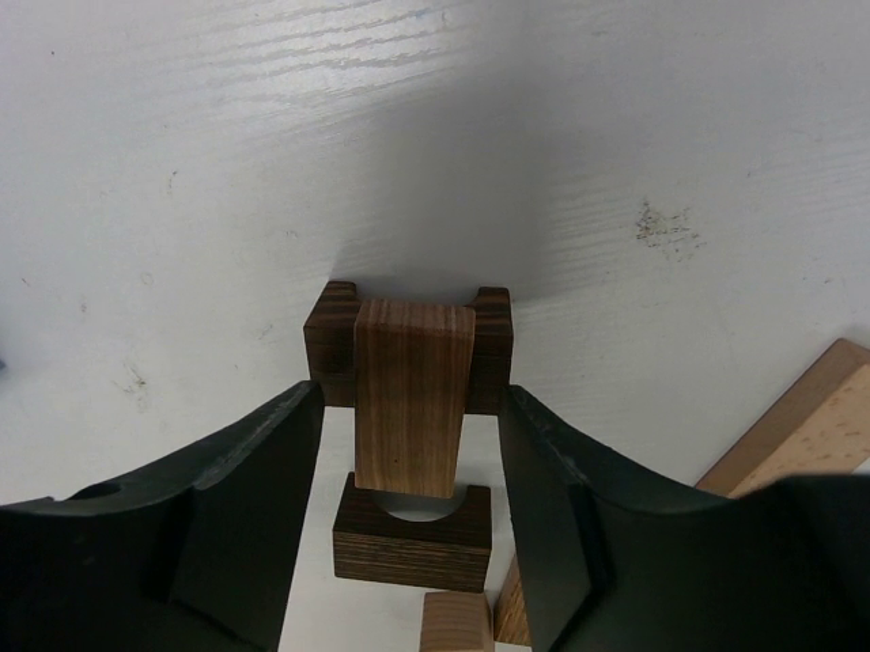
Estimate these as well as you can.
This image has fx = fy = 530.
Question: Please find the distance between the mid-brown block @ column 813, row 431 and the gripper's fingertips. Report lengths in cm.
Answer: 13.6 centimetres

Question: left/right distance from the fingertips to the dark brown notched block @ column 378, row 546
Report lengths in cm.
Answer: 1.4 centimetres to the left

